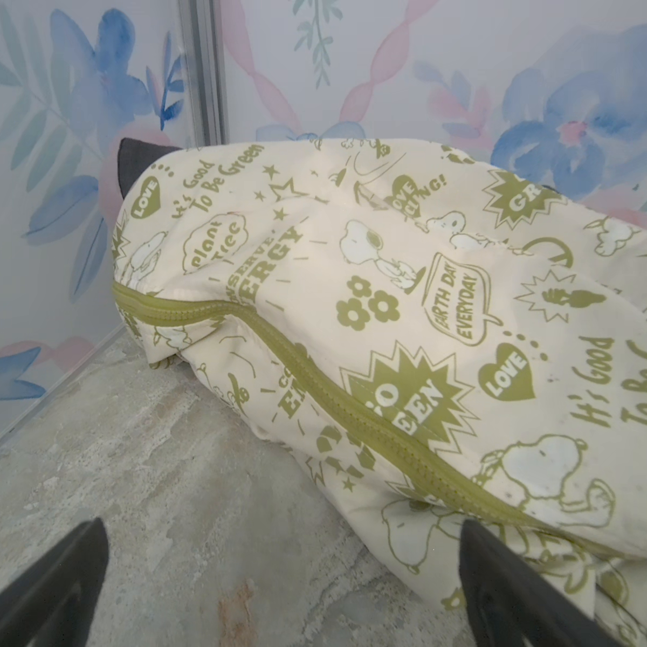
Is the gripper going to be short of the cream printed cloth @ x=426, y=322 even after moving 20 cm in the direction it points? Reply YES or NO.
NO.
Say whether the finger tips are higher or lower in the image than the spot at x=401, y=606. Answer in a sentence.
In the image, the finger tips appear higher than the spot at x=401, y=606.
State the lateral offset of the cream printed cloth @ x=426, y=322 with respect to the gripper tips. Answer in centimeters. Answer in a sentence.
Measured sideways from the fingers, the position of the cream printed cloth @ x=426, y=322 is 7.6 cm to the right.
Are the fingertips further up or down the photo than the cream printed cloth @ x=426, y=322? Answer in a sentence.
In the photo, the fingertips appear further down.
